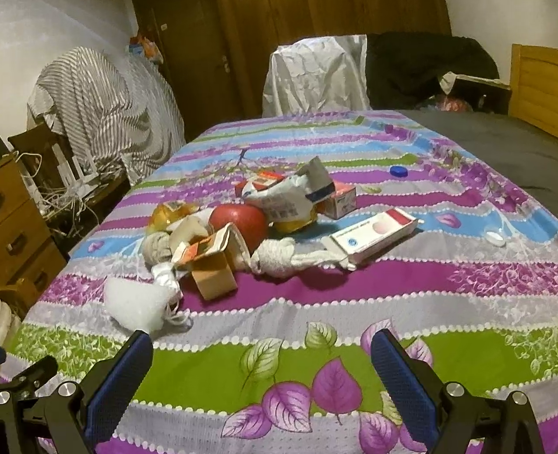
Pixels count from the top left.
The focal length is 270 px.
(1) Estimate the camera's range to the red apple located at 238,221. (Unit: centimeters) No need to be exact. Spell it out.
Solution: thirty-two centimetres
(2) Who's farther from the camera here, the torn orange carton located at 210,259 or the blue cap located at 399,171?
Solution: the blue cap
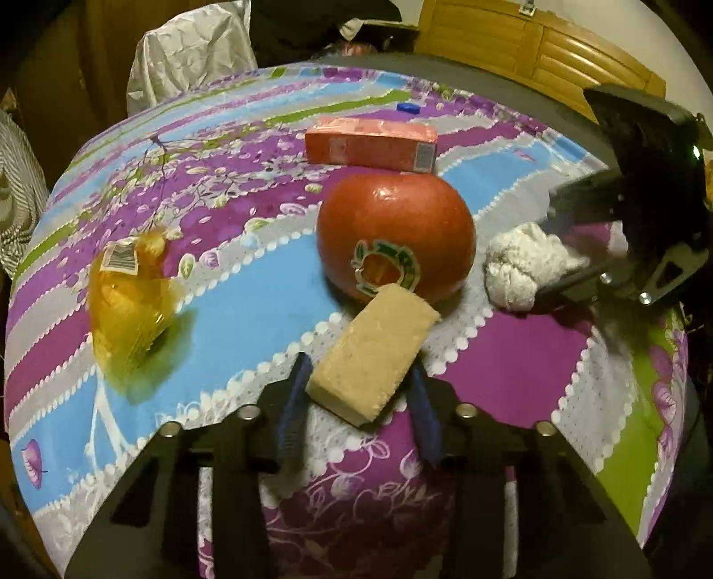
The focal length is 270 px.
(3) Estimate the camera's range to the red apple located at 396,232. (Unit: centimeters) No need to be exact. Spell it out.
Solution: eleven centimetres
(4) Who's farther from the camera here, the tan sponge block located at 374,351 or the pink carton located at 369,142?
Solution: the pink carton
